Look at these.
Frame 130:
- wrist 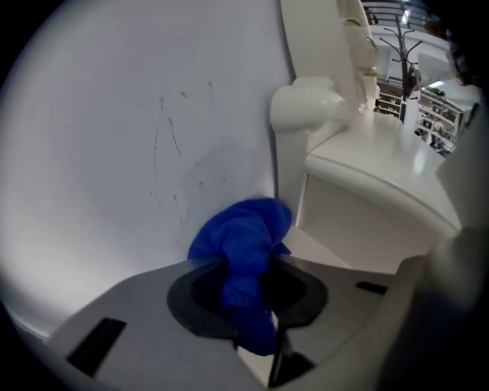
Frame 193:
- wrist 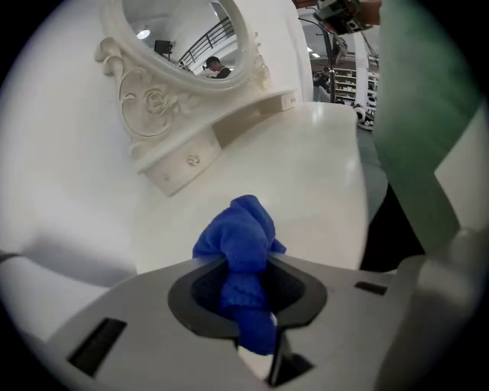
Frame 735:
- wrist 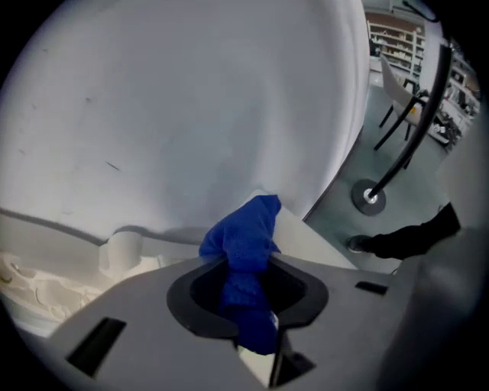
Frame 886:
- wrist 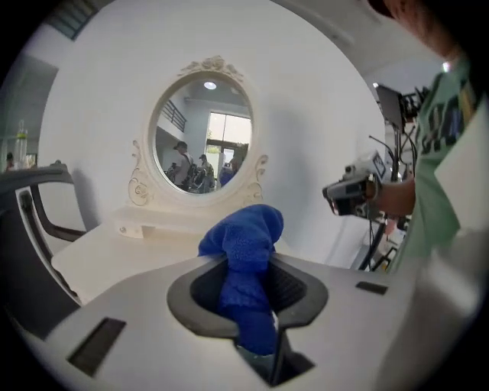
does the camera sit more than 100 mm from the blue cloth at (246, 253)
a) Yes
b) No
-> b) No
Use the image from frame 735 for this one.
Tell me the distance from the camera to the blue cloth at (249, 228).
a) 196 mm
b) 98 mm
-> b) 98 mm
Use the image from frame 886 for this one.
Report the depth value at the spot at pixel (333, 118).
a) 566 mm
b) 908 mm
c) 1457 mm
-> a) 566 mm
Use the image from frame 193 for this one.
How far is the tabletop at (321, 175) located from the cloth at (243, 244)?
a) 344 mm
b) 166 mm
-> b) 166 mm
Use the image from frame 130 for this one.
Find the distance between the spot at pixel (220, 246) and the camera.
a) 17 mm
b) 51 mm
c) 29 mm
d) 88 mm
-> d) 88 mm
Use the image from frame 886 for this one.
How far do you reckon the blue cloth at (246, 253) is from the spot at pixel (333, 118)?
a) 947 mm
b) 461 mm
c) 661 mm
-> a) 947 mm
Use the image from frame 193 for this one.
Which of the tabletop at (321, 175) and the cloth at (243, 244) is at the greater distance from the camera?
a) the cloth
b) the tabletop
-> b) the tabletop
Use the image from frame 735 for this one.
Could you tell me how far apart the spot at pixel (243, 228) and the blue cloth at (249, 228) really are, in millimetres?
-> 5 mm
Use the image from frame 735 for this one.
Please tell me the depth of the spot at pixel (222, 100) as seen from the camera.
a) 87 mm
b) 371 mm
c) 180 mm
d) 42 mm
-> a) 87 mm
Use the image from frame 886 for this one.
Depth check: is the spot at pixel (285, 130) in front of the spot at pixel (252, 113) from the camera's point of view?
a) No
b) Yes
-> a) No
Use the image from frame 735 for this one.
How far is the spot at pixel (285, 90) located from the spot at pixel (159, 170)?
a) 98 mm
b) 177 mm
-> b) 177 mm
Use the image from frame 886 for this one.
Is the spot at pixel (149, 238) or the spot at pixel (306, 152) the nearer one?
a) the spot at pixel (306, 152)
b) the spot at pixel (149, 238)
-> b) the spot at pixel (149, 238)
